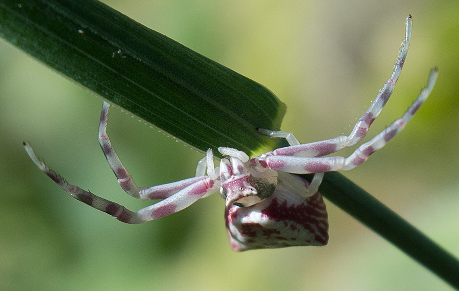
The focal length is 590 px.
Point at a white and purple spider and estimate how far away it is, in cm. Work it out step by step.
Position in the image: (257, 179)
Edge pixels: (73, 196), (432, 89)
Size in pixels = sqrt((432 - 73)^2 + (196 - 89)^2) = 375 px
True size: about 2.0 cm
Distance = focal length * true size / size in pixels = 590 * 2.0 / 375 = 3.1 cm
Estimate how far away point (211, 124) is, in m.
0.028
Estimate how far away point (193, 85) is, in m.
0.027
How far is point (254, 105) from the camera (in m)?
0.028
